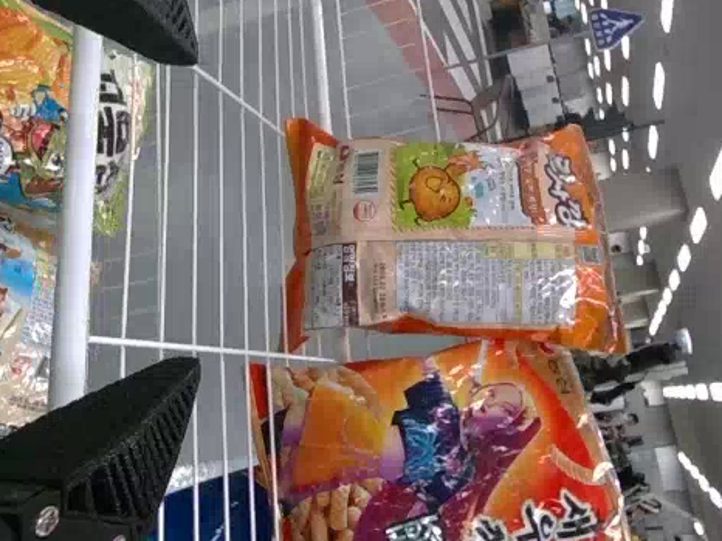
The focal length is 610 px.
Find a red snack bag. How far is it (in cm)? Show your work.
Position in the image: (457, 467)
Edges: (261, 462), (609, 462)
Apparent span = 609 - 261 = 348 px
Real span: about 21.6 cm
Distance from the camera = focal length * real span / apparent span = 610 * 21.6 / 348 = 37.9 cm
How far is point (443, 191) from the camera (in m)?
0.398
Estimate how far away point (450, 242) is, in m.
0.389
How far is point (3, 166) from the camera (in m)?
0.424
